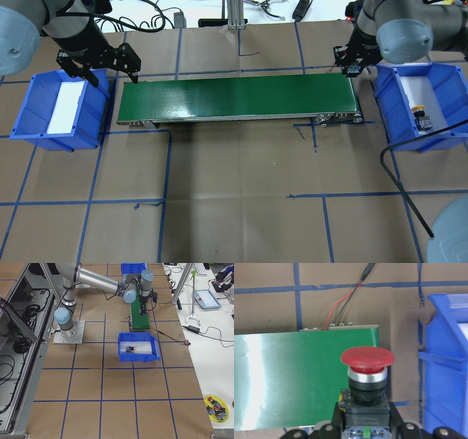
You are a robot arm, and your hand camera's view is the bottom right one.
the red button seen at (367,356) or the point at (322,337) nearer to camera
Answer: It looks like the red button seen at (367,356) is nearer.
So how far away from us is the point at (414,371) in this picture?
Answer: About 0.346 metres from the camera.
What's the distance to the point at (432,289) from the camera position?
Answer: The camera is 0.332 metres from the point at (432,289).
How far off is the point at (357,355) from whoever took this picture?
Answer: Around 0.136 metres.
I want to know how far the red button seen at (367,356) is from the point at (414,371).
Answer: Best guess: 0.243 metres.
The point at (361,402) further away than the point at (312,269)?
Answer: no
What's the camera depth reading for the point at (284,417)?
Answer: Approximately 0.267 metres.
